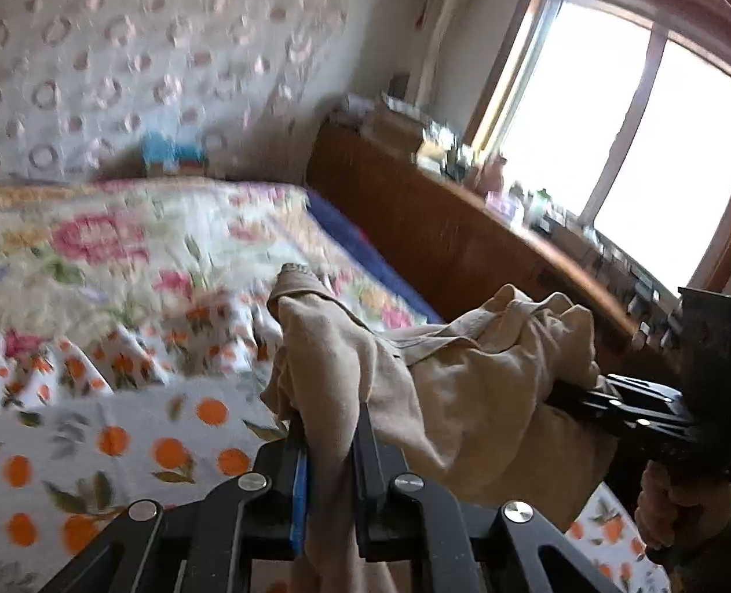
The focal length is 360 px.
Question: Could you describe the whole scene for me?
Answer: A beige piece of fabric is held up between black grippers over a bed, with a person's hand visible at the right edge. The bed has a white sheet with orange spots and leaves, and a pale cover with pink flowers lies further back. Behind it are a wall with a ring pattern, a small blue object, and a brown wooden ledge crowded with items below a bright window.

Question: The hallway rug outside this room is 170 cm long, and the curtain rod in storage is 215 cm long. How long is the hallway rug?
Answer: The hallway rug is 170 cm long.

Question: What distance separates the blue box at pixel (166, 150) from the spot at pixel (203, 79)? Measure in mm. No need to be exact.
Answer: 404

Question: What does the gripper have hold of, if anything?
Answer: A piece of beige fabric

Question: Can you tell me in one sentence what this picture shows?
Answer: Black grippers are holding up a piece of beige fabric above a bed covered in patterned bedding, next to a bright window.

Question: Depth estimate for the orange-print sheet at pixel (50, 471), please. Measure in mm. No need to be exact.
Answer: 117

Question: Find the depth of the spot at pixel (203, 79). Measure in mm. No need to be exact.
Answer: 1378

